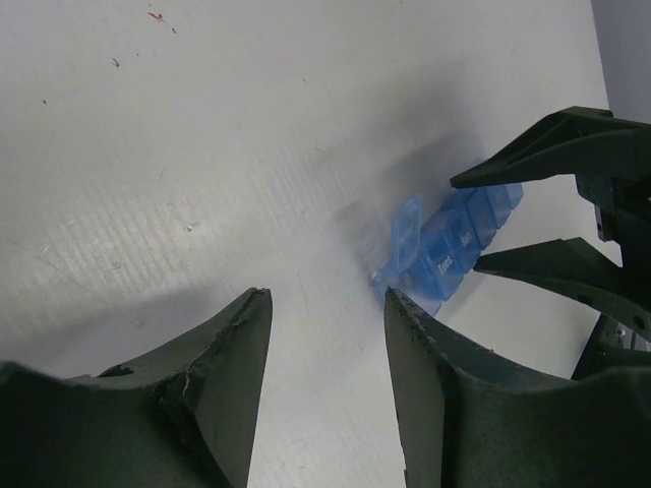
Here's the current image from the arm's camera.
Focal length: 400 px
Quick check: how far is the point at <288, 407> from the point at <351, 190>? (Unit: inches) 4.7in.
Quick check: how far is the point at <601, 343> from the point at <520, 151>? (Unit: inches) 14.4in.
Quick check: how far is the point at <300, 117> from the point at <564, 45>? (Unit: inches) 16.7in.
